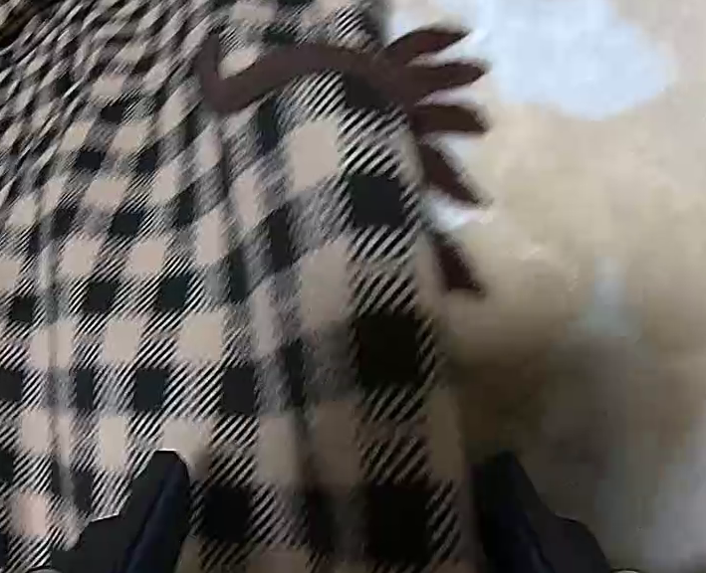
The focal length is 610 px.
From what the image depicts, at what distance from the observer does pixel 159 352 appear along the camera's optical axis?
146 millimetres

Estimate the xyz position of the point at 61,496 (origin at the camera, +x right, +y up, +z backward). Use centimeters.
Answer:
(-8.0, -5.8, -14.9)

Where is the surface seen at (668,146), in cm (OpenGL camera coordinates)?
(6.4, 2.9, -11.1)

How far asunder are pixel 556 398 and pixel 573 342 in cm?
1.1

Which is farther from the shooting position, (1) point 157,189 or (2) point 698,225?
(1) point 157,189

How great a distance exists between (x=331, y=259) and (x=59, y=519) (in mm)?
109

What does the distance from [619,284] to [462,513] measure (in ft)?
0.17

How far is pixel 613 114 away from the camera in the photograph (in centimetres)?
12.0

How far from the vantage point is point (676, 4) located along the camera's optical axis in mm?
119

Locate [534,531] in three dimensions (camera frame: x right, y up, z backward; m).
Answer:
(0.027, -0.036, -0.083)

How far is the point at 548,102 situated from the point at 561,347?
0.187 feet

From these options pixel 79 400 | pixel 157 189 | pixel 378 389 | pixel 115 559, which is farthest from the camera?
pixel 157 189

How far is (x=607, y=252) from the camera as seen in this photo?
0.11 meters

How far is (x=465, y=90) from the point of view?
0.14m

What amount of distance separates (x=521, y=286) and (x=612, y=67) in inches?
2.25

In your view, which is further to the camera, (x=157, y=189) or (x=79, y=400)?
(x=157, y=189)

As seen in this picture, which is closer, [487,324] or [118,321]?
[487,324]

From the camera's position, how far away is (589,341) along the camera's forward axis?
0.349 ft

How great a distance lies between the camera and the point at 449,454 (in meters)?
0.09

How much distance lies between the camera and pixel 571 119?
125mm

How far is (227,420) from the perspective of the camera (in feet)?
0.41

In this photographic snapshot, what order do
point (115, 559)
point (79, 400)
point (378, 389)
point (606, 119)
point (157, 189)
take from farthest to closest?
point (157, 189) → point (79, 400) → point (606, 119) → point (378, 389) → point (115, 559)

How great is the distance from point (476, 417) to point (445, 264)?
3.3cm
